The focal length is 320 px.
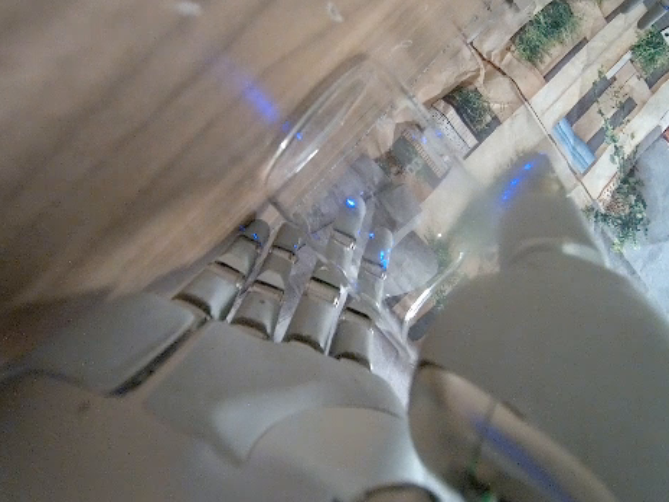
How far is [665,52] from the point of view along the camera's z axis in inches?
37.11

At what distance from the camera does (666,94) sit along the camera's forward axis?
93.0 centimetres

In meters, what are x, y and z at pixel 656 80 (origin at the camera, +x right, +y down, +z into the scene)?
(0.882, -0.431, 0.924)

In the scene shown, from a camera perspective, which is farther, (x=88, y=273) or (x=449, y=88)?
(x=449, y=88)

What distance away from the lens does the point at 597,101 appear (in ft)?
2.80

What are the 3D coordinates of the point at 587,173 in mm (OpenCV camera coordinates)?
(614, -172, 806)

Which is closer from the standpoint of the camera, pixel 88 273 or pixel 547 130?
pixel 88 273

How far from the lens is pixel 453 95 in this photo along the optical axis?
735 millimetres

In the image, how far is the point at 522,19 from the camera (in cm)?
82.6

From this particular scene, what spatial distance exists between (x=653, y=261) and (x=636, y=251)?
0.174 ft

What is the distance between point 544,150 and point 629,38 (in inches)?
17.91

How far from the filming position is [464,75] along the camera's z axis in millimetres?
752

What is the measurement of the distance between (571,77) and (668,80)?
0.35m

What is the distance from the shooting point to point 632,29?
3.017 feet

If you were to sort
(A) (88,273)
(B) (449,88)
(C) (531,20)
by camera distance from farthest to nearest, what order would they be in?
(C) (531,20) → (B) (449,88) → (A) (88,273)

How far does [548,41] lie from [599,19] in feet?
0.64

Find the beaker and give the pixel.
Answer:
[356, 155]

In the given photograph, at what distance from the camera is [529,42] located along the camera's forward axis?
2.684 feet
